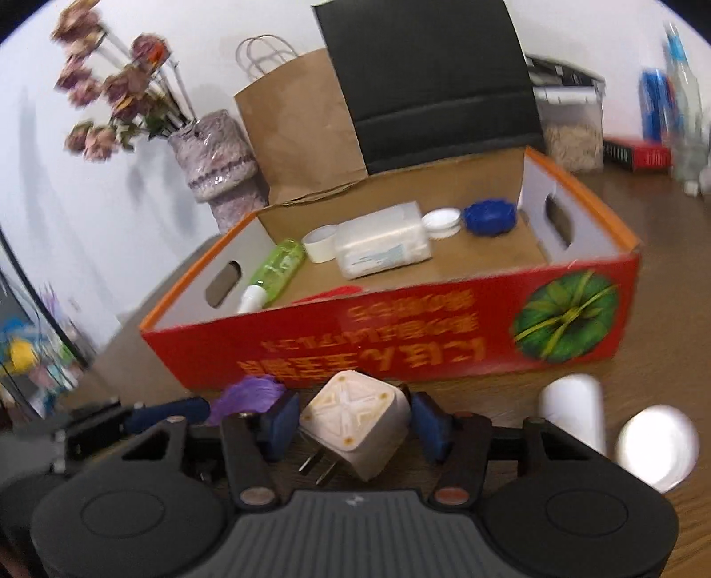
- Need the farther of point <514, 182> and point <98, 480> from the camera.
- point <514, 182>
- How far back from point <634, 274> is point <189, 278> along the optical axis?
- 164 mm
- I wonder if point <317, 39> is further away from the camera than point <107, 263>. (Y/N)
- N
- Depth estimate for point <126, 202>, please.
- 717 mm
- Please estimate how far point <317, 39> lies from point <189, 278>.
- 450 mm
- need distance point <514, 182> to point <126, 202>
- 931 mm
